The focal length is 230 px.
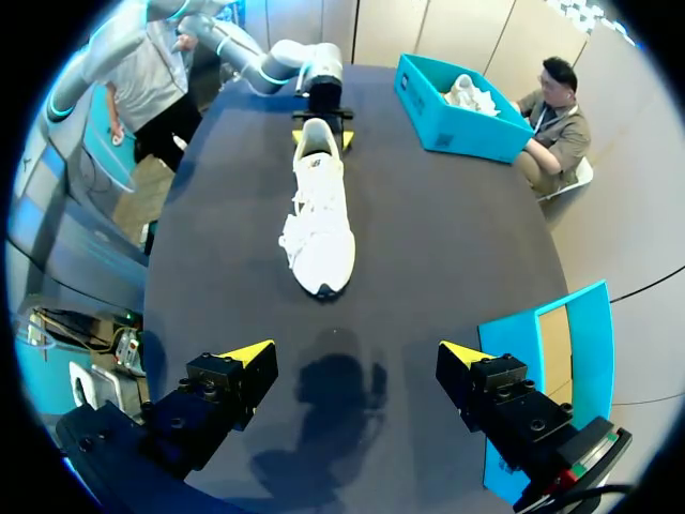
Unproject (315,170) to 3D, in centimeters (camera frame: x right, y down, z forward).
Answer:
(-6.3, -13.8, 31.2)

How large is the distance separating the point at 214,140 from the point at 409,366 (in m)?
0.691

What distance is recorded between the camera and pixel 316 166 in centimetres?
31.3

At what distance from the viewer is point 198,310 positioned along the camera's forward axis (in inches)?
12.38

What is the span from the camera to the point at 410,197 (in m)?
0.424

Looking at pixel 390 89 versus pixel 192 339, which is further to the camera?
pixel 390 89

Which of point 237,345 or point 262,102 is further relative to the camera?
point 262,102

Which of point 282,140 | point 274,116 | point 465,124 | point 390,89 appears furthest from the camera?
point 390,89

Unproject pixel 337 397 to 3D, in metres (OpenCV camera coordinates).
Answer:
(-0.030, 0.201, 0.294)

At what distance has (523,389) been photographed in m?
0.057

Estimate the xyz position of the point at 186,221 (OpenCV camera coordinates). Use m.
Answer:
(-0.359, -0.089, 0.368)

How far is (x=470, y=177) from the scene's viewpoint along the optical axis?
1.529 ft

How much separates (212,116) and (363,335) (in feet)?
2.536

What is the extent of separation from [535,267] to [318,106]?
0.605 metres

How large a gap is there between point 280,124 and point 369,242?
1.319 ft

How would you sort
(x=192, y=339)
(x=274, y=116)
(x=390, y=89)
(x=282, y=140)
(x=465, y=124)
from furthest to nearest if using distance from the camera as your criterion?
1. (x=390, y=89)
2. (x=274, y=116)
3. (x=282, y=140)
4. (x=465, y=124)
5. (x=192, y=339)

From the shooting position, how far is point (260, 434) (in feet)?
0.843

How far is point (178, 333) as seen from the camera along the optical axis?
294 mm

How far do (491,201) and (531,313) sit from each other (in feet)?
1.049

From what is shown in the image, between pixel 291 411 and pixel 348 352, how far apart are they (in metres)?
0.132

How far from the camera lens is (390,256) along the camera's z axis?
0.378 meters

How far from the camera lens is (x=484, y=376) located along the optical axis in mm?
65

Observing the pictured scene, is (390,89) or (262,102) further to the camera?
(390,89)
